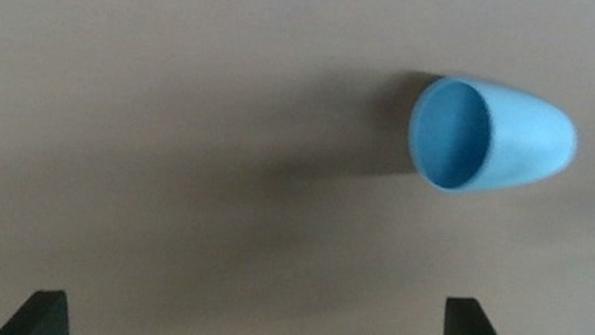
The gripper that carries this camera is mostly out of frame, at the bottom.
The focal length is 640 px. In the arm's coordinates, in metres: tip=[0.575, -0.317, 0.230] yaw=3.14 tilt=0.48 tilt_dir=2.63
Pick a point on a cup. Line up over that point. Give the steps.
Cup: pixel (473, 149)
Where the gripper would land: (112, 91)
Offset right in the image ≈ 0.242 m
Offset up in the image ≈ -0.076 m
Image right, in the arm's axes = (cos(yaw), sin(yaw)) = (cos(3.14), sin(3.14)) = (-1.000, 0.002)
Image up, in the arm's axes = (-sin(yaw), cos(yaw)) = (-0.002, -1.000)
Move = offset right · image right + offset up · image up = 0.242 · (-1.000, 0.002) + (-0.076) · (-0.002, -1.000) = (-0.242, 0.076) m
Target = tip + move = (0.575, -0.317) + (-0.242, 0.076) = (0.333, -0.241) m
Length of the move = √((-0.242)² + 0.076²) = 0.254 m
Lined up before moving (within 0.02 m)? 0.254 ≥ 0.02, so no
